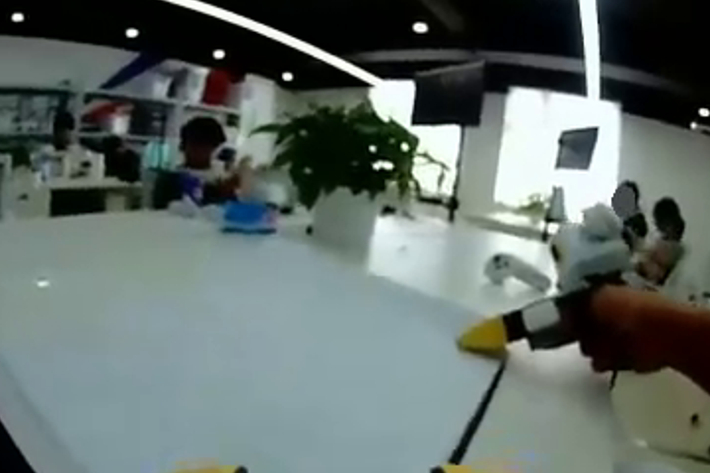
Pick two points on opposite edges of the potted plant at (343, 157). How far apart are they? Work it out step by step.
Actual span ~ 22.9 cm
Endpoints: (299, 200), (383, 119)
Span in the image = sqrt((383 - 299)**2 + (200 - 119)**2) = 117 px
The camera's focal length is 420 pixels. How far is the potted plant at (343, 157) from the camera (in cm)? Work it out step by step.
Distance from the camera = focal length * actual span / span in the image = 420 * 22.9 / 117 = 82.2 cm
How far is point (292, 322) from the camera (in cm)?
40.8
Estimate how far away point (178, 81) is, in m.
4.848
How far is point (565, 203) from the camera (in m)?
2.655
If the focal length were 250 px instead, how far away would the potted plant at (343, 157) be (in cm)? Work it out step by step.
Distance from the camera = focal length * actual span / span in the image = 250 * 22.9 / 117 = 48.9 cm
